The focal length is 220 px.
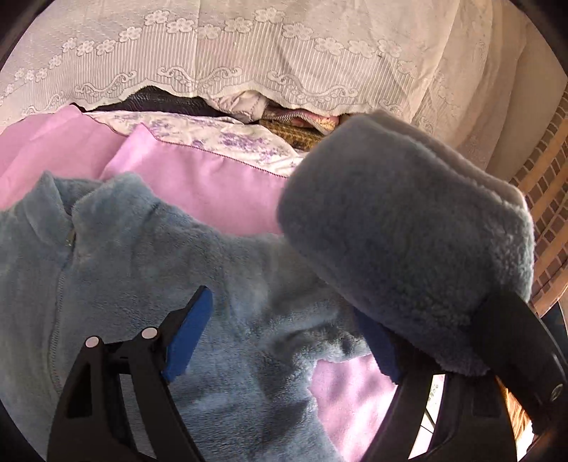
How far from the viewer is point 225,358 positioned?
0.410 ft

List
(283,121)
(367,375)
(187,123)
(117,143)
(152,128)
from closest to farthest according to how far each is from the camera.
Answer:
(367,375) → (117,143) → (152,128) → (187,123) → (283,121)

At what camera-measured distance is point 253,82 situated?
336 mm

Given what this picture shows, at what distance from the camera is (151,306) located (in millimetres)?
131

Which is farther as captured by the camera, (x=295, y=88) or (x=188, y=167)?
(x=295, y=88)

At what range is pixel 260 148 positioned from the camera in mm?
297

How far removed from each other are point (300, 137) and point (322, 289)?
323mm

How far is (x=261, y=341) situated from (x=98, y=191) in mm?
191

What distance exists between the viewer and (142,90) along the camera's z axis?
310mm

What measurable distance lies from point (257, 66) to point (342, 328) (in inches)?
16.61

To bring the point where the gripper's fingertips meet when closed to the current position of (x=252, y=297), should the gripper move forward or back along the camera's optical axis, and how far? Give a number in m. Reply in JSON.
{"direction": "forward", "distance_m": 0.026}

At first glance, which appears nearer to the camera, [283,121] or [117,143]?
[117,143]

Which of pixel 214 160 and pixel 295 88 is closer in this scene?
pixel 214 160

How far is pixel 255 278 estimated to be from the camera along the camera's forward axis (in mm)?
166

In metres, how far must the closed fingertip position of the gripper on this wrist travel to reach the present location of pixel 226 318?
0.047

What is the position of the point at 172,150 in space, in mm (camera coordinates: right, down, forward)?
(-144, -109, 247)

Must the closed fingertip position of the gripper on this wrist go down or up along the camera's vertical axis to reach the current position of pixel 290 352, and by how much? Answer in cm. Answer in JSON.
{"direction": "down", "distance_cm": 4.9}

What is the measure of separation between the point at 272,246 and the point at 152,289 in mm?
107

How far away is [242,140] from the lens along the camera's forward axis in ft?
0.974

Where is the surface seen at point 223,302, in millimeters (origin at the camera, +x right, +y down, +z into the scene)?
(-41, 49, 146)

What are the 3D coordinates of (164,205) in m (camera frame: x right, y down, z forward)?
(-0.107, -0.026, 0.178)

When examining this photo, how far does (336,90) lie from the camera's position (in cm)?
34.1

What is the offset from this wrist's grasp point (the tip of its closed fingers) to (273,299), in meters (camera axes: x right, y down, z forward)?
(-0.006, 0.016, 0.034)

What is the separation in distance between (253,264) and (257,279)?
1.3 cm

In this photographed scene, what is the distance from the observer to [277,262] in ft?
0.606

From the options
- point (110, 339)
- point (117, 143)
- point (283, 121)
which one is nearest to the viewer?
point (110, 339)

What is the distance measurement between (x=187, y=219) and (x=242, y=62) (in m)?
0.324
